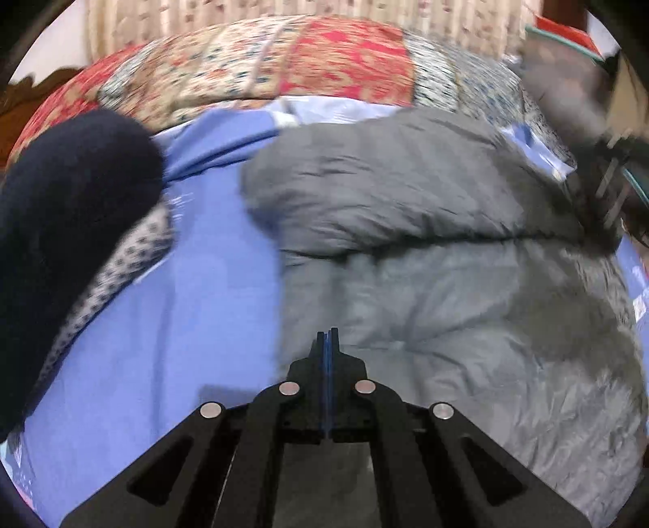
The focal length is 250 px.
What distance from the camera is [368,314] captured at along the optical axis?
15.7cm

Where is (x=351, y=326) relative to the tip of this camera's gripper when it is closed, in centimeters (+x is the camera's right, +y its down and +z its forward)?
(1.7, -0.4, 2.0)

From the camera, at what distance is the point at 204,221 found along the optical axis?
0.754 ft

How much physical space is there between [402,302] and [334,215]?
0.076 meters

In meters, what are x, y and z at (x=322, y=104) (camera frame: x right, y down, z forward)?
(-0.004, -0.257, 0.312)

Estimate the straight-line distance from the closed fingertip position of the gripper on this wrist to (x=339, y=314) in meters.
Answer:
0.026

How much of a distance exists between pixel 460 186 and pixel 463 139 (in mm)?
101

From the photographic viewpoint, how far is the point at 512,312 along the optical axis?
0.158 metres

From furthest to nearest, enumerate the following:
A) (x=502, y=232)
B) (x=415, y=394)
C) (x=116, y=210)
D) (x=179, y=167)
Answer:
1. (x=179, y=167)
2. (x=502, y=232)
3. (x=116, y=210)
4. (x=415, y=394)

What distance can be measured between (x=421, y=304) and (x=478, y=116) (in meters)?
0.444

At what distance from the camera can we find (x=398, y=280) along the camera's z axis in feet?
0.577

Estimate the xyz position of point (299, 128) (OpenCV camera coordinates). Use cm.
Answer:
(-2.8, -16.0, 23.9)

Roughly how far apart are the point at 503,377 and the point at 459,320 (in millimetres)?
55

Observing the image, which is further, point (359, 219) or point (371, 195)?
point (371, 195)

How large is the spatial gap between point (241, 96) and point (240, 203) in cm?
23.1

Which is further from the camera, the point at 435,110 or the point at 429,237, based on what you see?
the point at 435,110

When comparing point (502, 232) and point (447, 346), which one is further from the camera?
point (502, 232)

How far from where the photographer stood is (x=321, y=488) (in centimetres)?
9.5

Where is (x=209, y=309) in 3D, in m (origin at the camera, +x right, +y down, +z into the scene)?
(-0.088, 0.026, 0.175)

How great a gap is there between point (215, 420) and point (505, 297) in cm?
21.1

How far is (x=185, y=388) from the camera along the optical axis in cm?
13.7

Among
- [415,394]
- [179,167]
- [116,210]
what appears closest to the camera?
[415,394]

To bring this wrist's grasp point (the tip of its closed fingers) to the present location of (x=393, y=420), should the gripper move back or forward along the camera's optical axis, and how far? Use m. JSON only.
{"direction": "back", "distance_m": 0.070}

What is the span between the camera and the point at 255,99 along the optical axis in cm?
32.5

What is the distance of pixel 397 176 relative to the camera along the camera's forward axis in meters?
0.212

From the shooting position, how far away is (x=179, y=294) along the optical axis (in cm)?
17.8

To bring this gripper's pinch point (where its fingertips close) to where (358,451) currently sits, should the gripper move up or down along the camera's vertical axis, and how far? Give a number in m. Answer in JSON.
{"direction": "down", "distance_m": 0.060}
